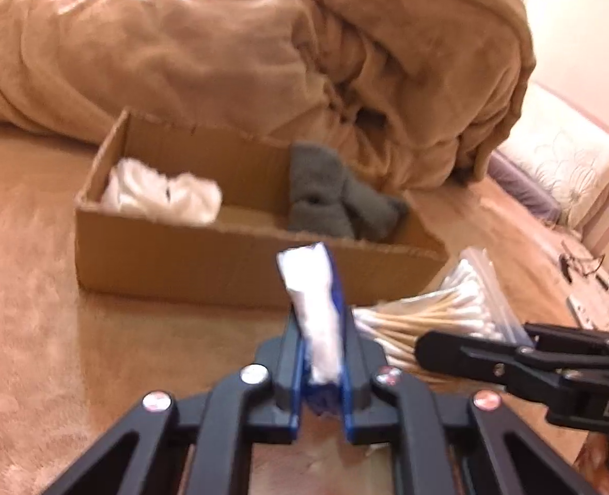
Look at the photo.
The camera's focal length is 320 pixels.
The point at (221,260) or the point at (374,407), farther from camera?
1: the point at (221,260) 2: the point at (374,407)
1: the point at (221,260)
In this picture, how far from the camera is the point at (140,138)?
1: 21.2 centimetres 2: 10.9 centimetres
1: 21.2 centimetres
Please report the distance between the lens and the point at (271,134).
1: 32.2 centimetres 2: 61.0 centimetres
1: 32.2 centimetres
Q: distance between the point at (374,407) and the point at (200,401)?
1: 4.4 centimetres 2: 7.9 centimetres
1: 4.4 centimetres
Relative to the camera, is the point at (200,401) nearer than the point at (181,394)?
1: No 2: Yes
2: Yes
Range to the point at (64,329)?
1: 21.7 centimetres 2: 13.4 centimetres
2: 13.4 centimetres
